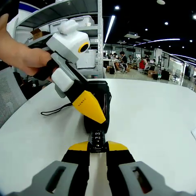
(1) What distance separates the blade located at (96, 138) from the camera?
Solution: 4.7 in.
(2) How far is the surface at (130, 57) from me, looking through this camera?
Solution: 197.5 in.
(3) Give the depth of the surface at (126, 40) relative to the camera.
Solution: 190.1 in.
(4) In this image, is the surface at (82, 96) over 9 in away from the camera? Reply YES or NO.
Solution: NO.
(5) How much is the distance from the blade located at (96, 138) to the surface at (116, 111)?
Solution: 4.4 in.
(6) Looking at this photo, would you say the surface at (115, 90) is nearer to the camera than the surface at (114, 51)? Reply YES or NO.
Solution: YES.
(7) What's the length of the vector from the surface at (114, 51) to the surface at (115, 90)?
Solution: 231.2 in.
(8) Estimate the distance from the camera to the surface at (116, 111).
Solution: 8.6 in.
